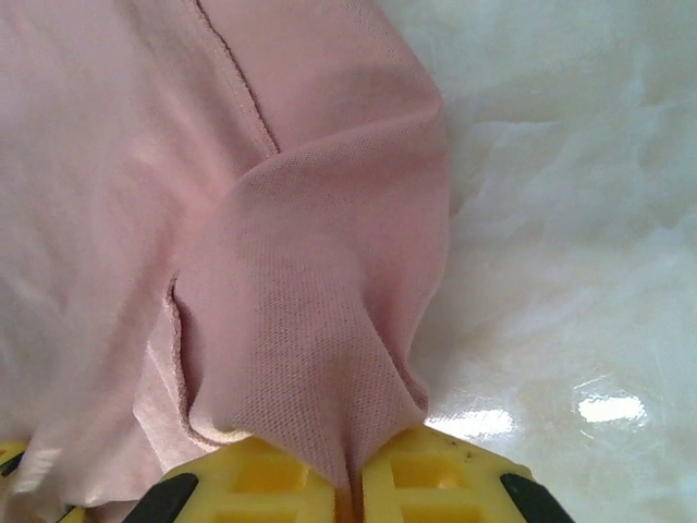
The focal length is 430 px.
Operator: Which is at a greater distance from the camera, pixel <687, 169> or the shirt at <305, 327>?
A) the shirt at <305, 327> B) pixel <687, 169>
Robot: B
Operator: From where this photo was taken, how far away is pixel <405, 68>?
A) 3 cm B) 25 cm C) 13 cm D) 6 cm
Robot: C
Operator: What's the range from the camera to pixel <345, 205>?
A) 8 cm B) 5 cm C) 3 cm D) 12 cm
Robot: D
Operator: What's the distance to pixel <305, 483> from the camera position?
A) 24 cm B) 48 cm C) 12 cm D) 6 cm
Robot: D
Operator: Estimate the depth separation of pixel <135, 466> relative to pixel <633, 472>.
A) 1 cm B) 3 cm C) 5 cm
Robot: C
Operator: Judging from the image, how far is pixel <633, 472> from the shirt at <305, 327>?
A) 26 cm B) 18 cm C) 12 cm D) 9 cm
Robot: C
